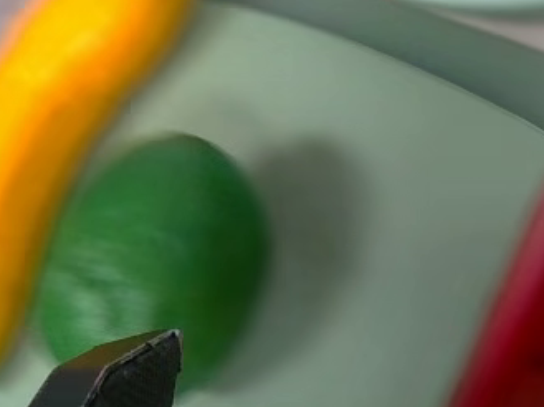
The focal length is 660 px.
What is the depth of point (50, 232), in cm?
21.4
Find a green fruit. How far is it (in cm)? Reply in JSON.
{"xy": [161, 248], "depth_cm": 15.7}
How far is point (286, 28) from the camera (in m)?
0.209
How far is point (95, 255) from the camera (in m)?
0.161
